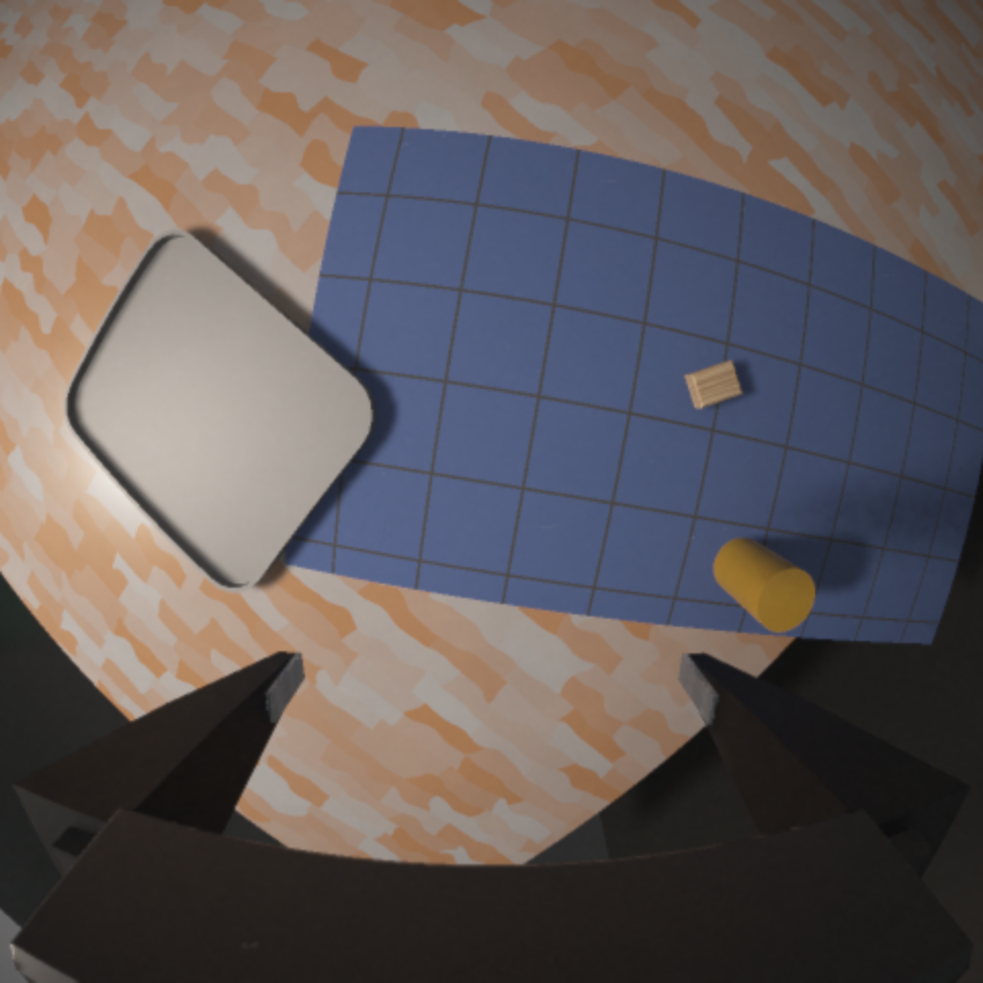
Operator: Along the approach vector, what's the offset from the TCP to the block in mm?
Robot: 158
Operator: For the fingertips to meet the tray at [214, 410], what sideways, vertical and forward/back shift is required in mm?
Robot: left 167, up 67, forward 173
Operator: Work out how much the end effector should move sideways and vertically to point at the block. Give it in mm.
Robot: right 121, up 80
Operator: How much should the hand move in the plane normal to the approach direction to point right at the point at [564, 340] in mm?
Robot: right 39, up 101
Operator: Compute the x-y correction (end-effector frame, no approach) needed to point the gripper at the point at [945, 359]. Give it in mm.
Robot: right 322, up 114
